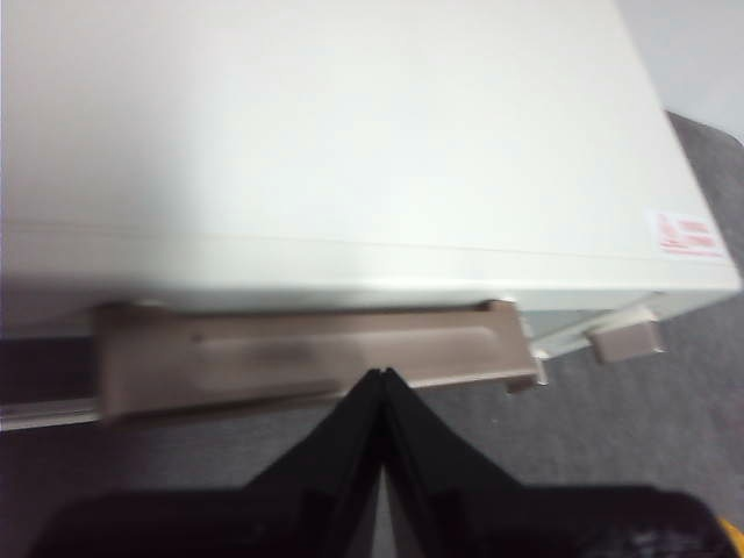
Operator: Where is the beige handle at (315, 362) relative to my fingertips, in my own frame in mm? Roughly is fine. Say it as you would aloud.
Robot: left by eighteen millimetres, then up by two millimetres, then forward by eighteen millimetres
